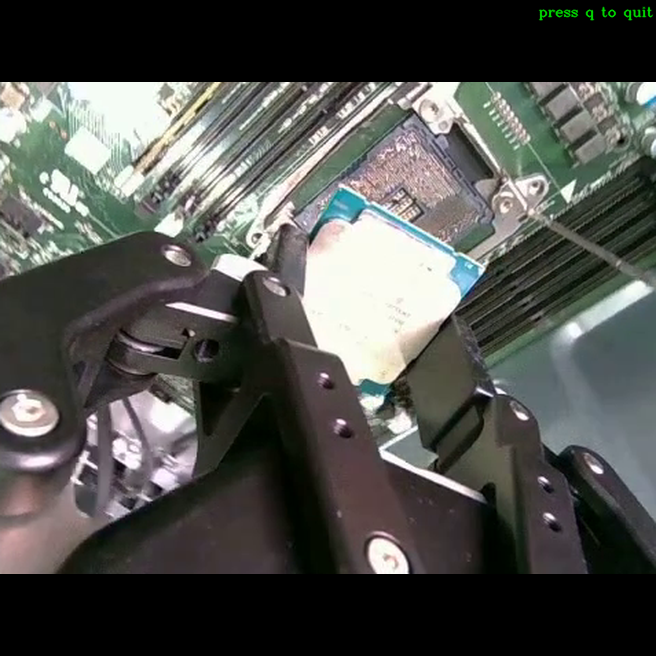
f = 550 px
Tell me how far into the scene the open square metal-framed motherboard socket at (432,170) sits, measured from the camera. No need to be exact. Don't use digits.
Twenty centimetres.

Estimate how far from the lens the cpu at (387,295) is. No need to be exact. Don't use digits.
Fifteen centimetres.

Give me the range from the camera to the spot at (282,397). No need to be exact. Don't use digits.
Eight centimetres.

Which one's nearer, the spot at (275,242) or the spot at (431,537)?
The spot at (431,537).

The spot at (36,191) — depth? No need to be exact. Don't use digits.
Twenty-one centimetres.

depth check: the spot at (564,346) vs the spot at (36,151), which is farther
The spot at (564,346).

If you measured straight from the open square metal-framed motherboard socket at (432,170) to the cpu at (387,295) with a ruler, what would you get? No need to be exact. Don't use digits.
Eight centimetres.

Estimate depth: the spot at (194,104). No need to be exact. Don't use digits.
Nineteen centimetres.

